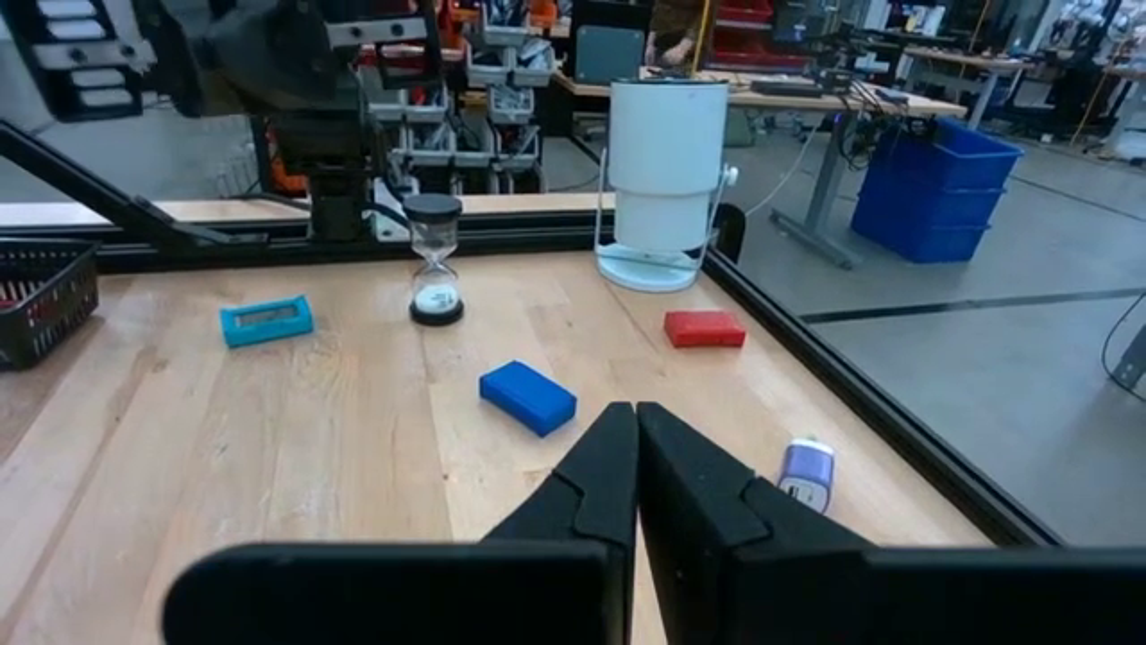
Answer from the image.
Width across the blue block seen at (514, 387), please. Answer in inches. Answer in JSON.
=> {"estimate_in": 1.4}
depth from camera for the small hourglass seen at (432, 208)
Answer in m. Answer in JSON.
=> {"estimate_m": 0.449}
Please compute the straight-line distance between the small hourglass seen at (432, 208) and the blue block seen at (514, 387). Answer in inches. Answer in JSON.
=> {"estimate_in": 6.3}
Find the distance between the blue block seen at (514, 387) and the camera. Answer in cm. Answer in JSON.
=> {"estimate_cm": 39.8}
